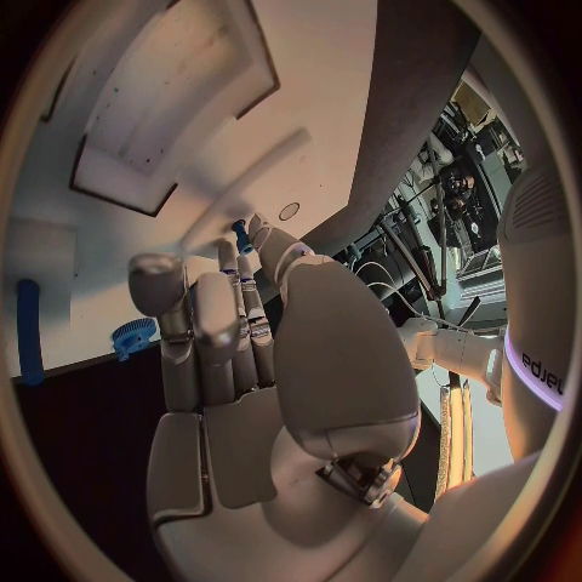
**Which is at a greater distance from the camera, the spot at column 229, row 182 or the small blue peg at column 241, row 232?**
small blue peg at column 241, row 232

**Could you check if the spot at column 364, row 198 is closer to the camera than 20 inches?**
Yep.

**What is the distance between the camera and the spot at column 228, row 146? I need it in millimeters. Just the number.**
67

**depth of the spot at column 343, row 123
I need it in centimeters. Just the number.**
8.7

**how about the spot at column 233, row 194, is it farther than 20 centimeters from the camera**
Nope.

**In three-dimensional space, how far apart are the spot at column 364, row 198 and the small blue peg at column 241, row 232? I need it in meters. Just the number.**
0.236

